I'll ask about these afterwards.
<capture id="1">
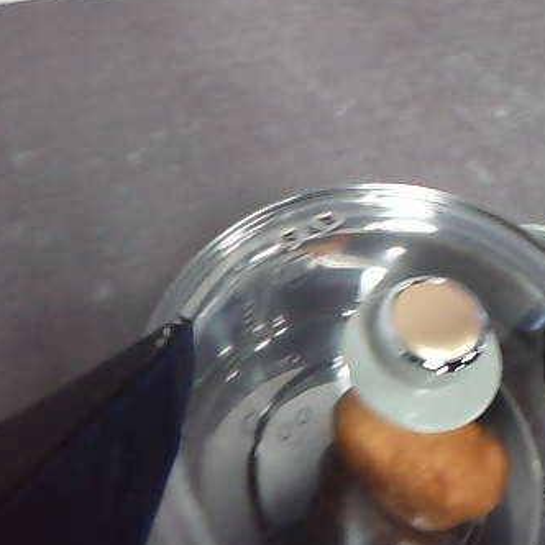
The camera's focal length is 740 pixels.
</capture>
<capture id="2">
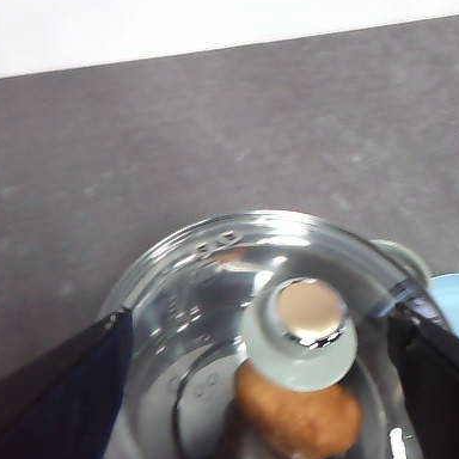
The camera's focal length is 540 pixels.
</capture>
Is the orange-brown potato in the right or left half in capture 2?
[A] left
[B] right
[B]
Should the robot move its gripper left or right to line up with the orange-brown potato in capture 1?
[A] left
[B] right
[B]
